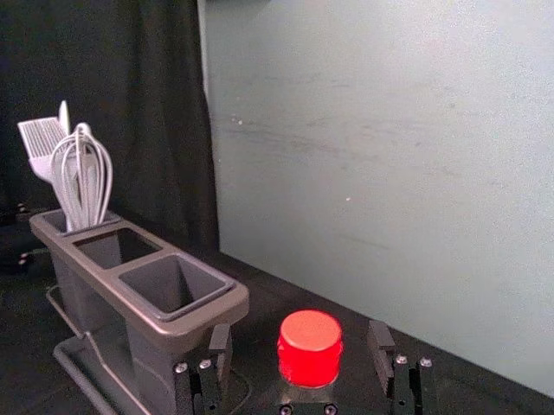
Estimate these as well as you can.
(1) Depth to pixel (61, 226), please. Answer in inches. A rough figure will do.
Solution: Roughly 13 in from the viewpoint.
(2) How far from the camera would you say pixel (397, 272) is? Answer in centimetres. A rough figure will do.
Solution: Looks like 72 cm.
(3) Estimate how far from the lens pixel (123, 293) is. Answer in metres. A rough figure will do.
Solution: About 0.20 m from the camera.
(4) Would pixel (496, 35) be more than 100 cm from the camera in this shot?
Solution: no
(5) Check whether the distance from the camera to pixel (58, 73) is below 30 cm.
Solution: no
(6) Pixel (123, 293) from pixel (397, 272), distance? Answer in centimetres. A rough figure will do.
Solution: Roughly 63 cm.
